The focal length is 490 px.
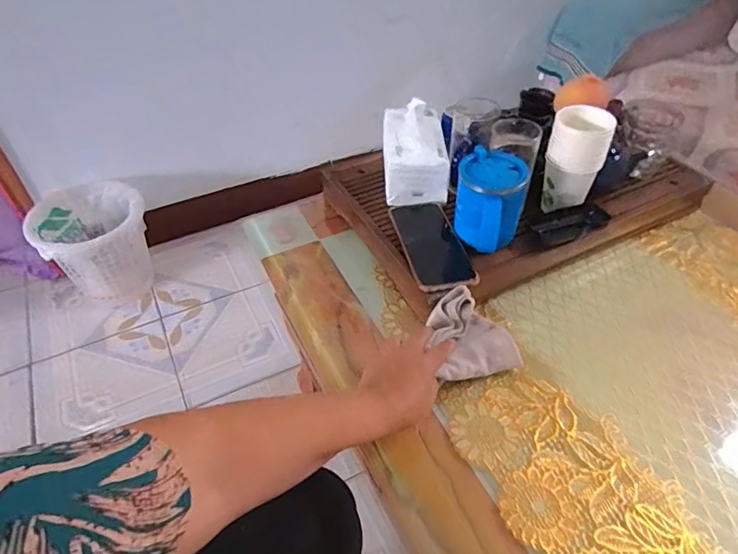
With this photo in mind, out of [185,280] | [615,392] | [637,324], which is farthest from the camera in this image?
[185,280]

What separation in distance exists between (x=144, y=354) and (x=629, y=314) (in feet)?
3.424

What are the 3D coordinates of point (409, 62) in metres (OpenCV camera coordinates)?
(0.114, -0.600, 1.399)

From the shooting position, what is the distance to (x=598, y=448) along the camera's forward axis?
1.719 feet

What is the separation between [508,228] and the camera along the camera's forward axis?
2.111ft

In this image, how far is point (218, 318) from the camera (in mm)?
1255

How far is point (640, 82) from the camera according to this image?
1348 mm

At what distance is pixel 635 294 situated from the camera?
2.250 ft

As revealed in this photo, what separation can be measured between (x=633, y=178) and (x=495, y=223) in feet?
0.991

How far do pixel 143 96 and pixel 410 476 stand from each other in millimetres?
1089

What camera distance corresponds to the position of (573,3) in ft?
4.473

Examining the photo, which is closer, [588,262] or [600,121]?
[600,121]

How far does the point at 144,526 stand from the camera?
0.277m

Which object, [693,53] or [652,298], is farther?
[693,53]

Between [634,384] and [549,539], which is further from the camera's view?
[634,384]

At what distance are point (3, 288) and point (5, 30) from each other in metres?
0.612

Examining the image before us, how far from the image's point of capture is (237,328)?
4.027 ft

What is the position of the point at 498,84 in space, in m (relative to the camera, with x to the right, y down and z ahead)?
(0.417, -0.618, 1.601)

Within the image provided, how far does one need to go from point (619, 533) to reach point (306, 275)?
485 millimetres

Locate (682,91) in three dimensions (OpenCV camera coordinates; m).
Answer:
(0.804, -0.475, 1.269)

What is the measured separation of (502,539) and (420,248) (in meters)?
0.429

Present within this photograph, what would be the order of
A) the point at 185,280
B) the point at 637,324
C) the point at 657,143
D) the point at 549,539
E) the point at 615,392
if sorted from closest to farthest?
the point at 549,539
the point at 615,392
the point at 637,324
the point at 657,143
the point at 185,280

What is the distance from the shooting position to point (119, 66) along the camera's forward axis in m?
1.075
